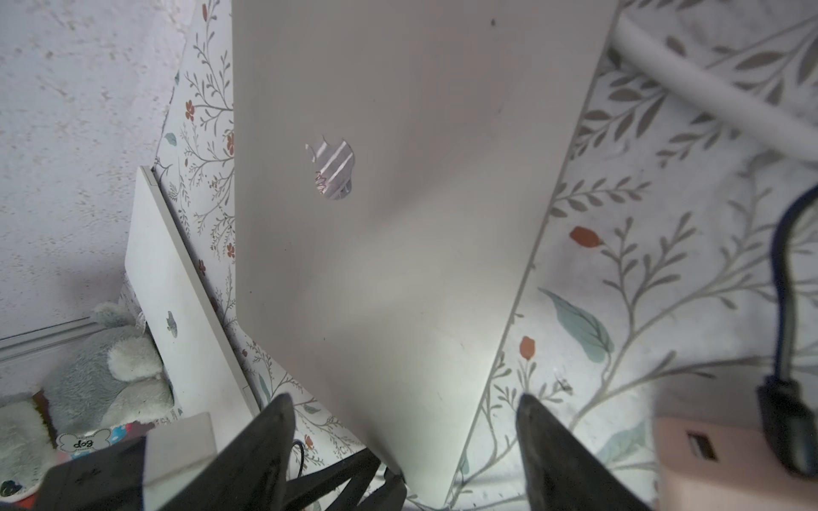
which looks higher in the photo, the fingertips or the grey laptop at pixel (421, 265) the grey laptop at pixel (421, 265)
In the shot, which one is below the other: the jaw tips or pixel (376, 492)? pixel (376, 492)
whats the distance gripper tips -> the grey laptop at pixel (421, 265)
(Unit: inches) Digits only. 2.3
